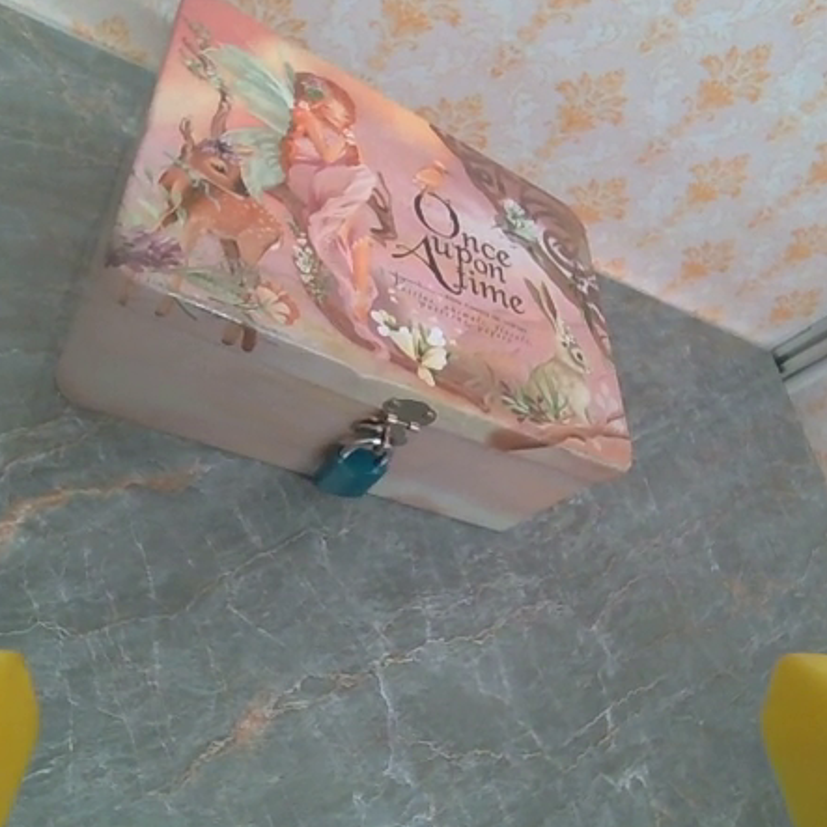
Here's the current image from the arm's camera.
what's the forward distance to the small blue-teal padlock at (353, 465) from the fingertips along the tool axis
Roughly is fine. 8 inches
Tell me whether the small blue-teal padlock at (353, 465) sits left of the fingers. Answer yes or no. yes
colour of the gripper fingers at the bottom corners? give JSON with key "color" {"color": "yellow"}
Determine how far the end effector tips are from the pink picture tin at (361, 245). Roughly is fine. 9 inches
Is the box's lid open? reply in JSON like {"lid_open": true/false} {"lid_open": false}
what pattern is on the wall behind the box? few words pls orange floral motifs
